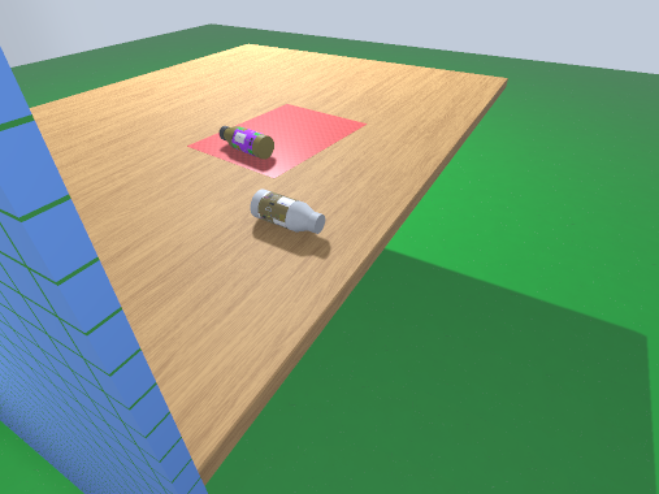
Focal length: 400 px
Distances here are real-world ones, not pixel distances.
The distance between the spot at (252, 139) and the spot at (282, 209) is 265 mm.
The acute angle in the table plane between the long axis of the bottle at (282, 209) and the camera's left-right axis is 31°.
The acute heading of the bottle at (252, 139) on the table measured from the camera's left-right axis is 38°.
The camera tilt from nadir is 52°.
